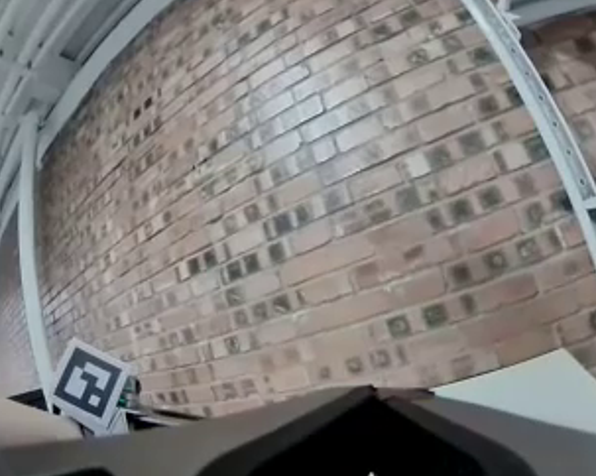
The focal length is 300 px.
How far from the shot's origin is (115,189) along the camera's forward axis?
3.735 ft

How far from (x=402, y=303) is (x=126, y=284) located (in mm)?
973

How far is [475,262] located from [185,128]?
2.996 feet

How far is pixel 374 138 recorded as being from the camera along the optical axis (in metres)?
0.61

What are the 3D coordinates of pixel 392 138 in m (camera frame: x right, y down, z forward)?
(0.195, -0.215, 0.591)

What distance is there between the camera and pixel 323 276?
65.7 cm

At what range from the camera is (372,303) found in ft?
1.96

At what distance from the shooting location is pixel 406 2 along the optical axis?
1.921 feet

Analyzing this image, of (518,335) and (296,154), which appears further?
(296,154)

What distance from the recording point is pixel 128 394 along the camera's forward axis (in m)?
0.29

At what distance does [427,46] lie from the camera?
557 millimetres

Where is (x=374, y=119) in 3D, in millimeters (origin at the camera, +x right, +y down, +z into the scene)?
(161, -266, 613)

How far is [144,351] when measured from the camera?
1.00 meters

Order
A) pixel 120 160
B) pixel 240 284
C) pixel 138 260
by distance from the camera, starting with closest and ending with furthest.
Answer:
pixel 240 284
pixel 138 260
pixel 120 160

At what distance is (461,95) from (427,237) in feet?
1.02

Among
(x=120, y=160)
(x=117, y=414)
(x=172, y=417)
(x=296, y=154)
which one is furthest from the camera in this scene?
(x=120, y=160)

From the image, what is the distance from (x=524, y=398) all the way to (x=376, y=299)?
0.34 meters

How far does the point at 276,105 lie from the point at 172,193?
0.44 m

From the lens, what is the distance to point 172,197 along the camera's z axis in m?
0.94

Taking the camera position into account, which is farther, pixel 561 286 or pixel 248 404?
pixel 248 404

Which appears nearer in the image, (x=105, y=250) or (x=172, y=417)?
(x=172, y=417)

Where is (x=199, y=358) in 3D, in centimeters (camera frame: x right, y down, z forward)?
(-29.9, 35.0, 85.4)

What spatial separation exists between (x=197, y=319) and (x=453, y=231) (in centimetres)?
72.6
